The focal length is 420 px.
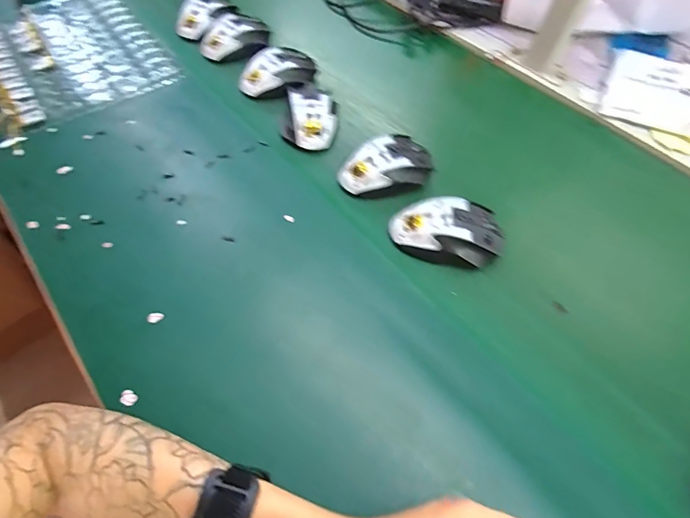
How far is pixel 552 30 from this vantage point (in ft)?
2.02

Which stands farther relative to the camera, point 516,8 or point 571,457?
point 516,8

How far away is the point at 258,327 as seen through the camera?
1.454 feet

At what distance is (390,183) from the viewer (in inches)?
19.62

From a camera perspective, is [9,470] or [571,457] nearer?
[9,470]

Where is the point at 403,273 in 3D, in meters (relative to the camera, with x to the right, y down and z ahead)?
(0.060, 0.015, 0.460)

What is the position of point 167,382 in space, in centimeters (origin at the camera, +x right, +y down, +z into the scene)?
(-17.7, 12.2, 40.6)

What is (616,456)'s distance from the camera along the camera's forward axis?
387 millimetres

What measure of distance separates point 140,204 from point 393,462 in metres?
0.37

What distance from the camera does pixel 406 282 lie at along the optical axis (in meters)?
0.46

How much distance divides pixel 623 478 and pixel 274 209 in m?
0.40

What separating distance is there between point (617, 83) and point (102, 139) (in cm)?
71.7

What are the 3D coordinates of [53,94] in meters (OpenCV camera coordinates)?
(-0.410, -0.232, 0.542)

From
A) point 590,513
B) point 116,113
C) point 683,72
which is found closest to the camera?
point 590,513

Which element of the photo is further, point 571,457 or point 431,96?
point 431,96

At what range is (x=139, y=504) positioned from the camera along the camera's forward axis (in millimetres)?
269

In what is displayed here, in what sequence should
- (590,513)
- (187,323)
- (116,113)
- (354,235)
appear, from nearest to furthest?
(590,513) < (187,323) < (354,235) < (116,113)

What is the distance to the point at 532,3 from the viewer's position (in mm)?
681

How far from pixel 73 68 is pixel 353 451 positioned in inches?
25.62

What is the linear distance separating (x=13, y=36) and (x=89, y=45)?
0.12 meters

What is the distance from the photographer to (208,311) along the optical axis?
43.7 centimetres

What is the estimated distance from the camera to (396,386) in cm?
40.2

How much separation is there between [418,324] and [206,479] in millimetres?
238
